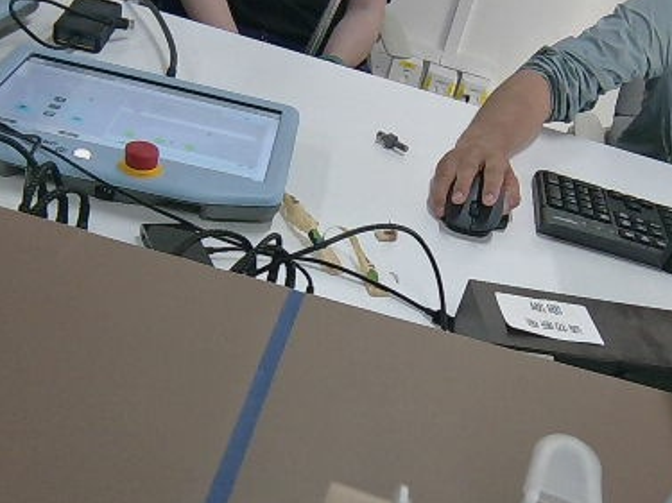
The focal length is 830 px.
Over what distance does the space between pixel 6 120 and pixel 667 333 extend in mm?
600

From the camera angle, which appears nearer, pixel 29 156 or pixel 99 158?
pixel 29 156

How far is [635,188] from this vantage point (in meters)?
1.05

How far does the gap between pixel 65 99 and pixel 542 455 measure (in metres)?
0.72

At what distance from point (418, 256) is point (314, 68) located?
42.2 centimetres

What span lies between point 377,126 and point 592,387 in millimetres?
577

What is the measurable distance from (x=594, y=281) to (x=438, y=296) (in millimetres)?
191

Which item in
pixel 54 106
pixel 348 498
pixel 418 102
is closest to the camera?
pixel 348 498

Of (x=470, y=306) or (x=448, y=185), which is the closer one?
(x=470, y=306)

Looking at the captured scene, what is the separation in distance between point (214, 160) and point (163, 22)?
0.35 meters

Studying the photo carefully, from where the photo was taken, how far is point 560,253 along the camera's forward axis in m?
0.86

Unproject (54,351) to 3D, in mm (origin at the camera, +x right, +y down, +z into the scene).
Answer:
(-143, 52, 433)

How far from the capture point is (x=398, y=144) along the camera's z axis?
3.205 feet

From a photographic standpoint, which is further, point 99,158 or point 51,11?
point 51,11

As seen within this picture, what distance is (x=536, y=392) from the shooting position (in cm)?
49.1

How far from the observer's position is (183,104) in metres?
0.88

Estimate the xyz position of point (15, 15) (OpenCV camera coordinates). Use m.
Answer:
(-0.359, -0.265, 0.984)

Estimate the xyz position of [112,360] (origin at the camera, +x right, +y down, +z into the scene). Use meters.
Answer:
(-0.115, 0.057, 0.436)

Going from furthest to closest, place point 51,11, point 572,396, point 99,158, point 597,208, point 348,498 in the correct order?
1. point 51,11
2. point 597,208
3. point 99,158
4. point 572,396
5. point 348,498

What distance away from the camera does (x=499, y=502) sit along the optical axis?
1.348 ft

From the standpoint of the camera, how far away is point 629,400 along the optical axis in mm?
505

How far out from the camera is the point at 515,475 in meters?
0.43

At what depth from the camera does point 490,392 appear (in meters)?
0.48
